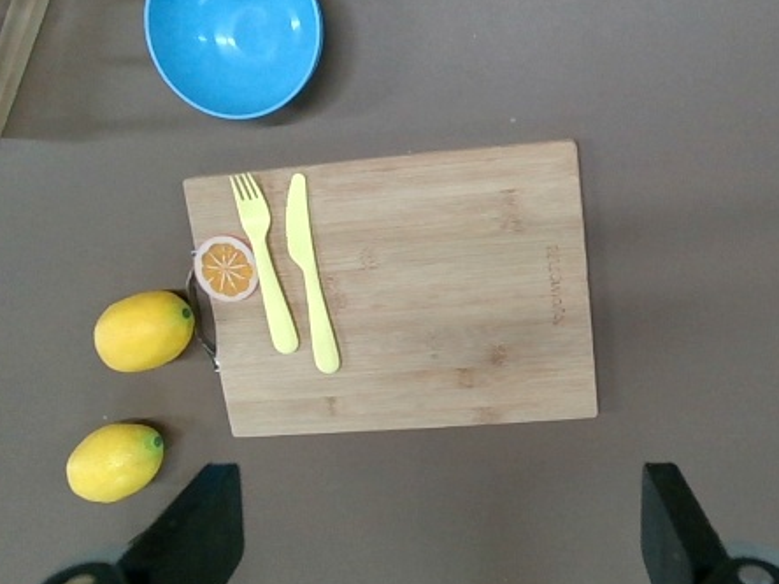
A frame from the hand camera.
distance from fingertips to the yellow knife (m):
0.436
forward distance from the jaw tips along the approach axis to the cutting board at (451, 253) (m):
0.405
